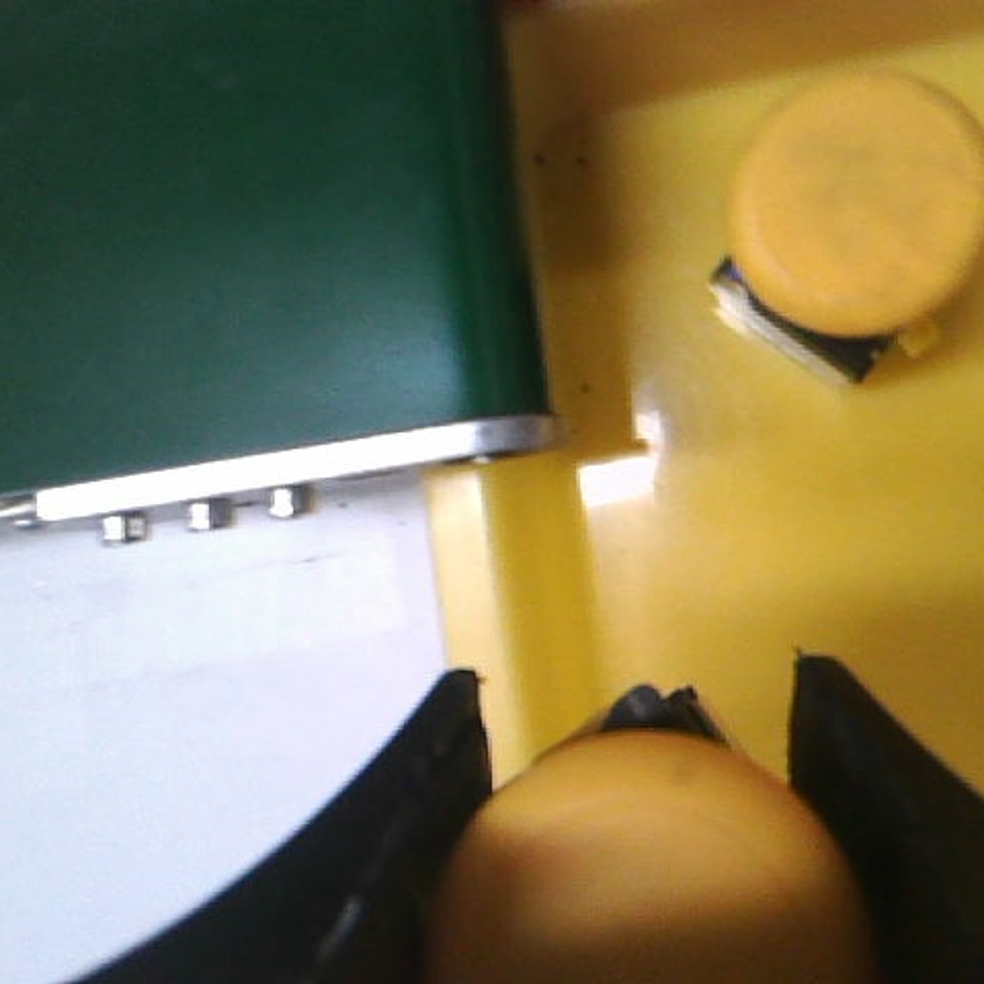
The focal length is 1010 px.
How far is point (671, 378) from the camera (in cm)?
21.5
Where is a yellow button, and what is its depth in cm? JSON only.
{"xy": [868, 185], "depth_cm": 13.9}
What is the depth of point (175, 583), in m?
0.23
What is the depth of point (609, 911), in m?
0.08
